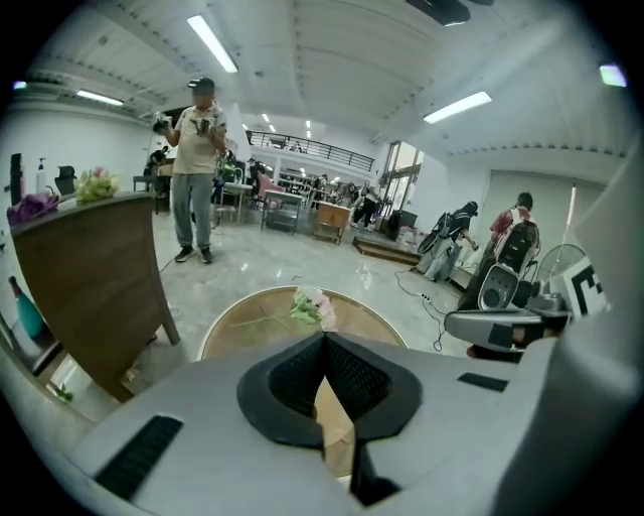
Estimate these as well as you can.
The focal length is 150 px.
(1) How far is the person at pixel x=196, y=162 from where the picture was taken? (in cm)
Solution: about 99.5cm
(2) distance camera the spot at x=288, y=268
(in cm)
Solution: about 165.2cm
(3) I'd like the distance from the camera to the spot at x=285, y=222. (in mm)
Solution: about 3020mm
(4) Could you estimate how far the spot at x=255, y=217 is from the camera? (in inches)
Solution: about 119.2in
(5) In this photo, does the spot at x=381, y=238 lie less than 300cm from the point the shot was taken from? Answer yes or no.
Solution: no
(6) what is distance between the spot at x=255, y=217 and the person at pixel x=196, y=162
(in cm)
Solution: about 205.7cm
